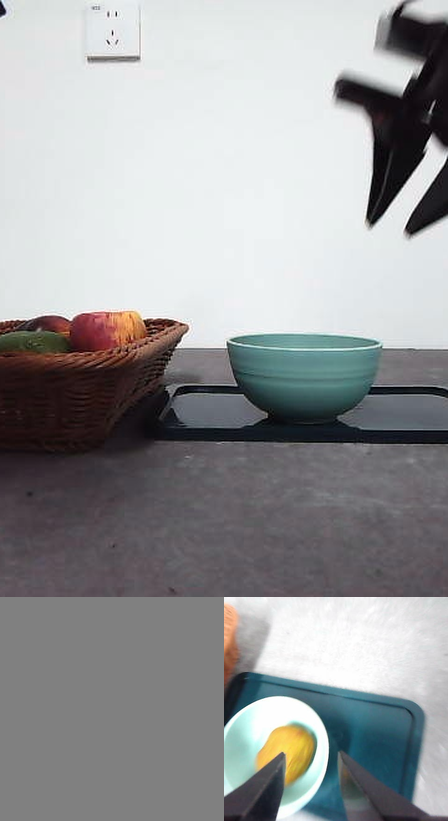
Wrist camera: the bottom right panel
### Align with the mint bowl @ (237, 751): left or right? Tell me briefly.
Left for the mint bowl @ (237, 751).

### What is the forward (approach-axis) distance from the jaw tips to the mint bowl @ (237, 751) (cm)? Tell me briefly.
11 cm forward.

